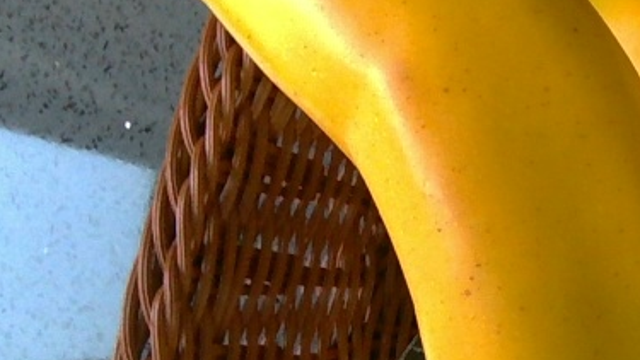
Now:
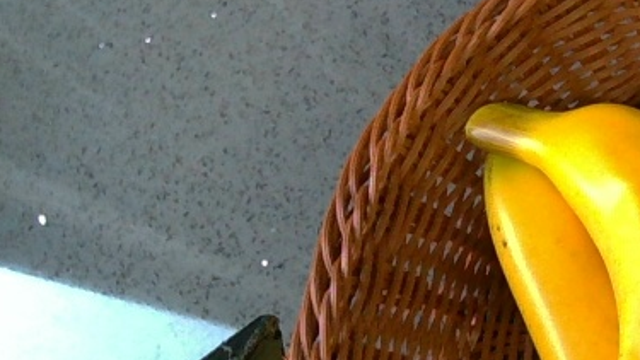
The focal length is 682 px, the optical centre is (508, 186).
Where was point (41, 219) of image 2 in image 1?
out of view
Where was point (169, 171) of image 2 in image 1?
[0, 0]
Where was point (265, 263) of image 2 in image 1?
[128, 125]
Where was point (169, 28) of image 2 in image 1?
out of view
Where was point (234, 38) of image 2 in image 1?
out of view
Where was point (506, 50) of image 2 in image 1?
out of view
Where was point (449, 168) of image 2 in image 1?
hidden
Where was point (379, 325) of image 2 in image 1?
[259, 221]
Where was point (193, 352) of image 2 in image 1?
[42, 228]
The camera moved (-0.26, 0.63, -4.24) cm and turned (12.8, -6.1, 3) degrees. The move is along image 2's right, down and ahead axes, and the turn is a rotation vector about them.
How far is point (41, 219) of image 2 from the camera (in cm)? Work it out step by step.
Match in image 1: out of view, so can't triangulate
Depth ~ 32.4 cm
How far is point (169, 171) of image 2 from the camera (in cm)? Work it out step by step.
Match in image 1: (0, 0)
Lens distortion: too large to triangulate
Depth ~ 31.6 cm
